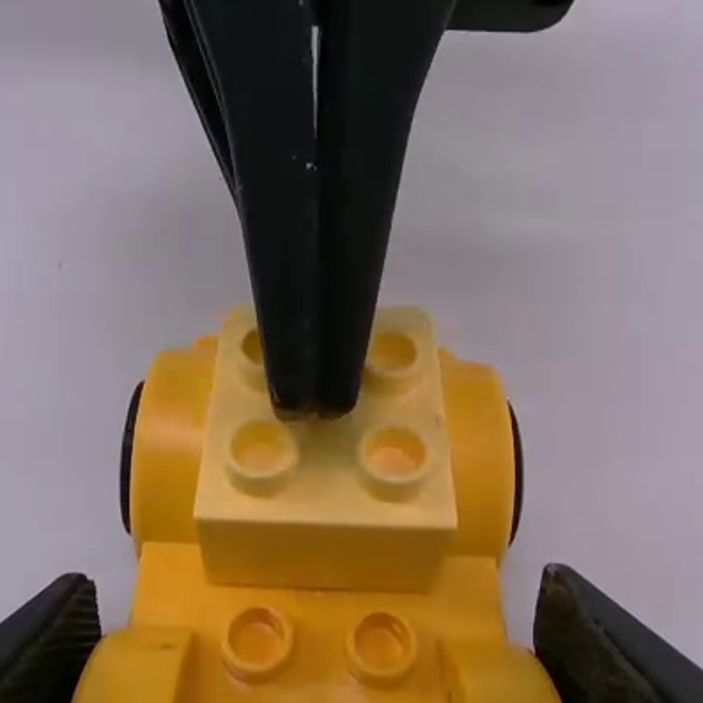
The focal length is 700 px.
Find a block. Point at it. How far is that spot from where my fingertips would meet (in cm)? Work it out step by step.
Where the fingertips would meet: pixel (313, 609), depth ≈ 9.5 cm
Block: pixel (312, 505), depth ≈ 8.4 cm
Ahead = object depth − fingertip depth = 8.4 − 9.5 = -1.1 cm
Right of the fingertips ≈ 0.0 cm
Down from the fingertips ≈ -1.7 cm
Straight-line distance = √(ahead² + right² + down²) = √((-1.1)² + 0.0² + (-1.7)²) = 2.0 cm
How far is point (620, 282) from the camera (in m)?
0.169
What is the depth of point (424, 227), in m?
0.180
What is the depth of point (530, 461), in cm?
13.4
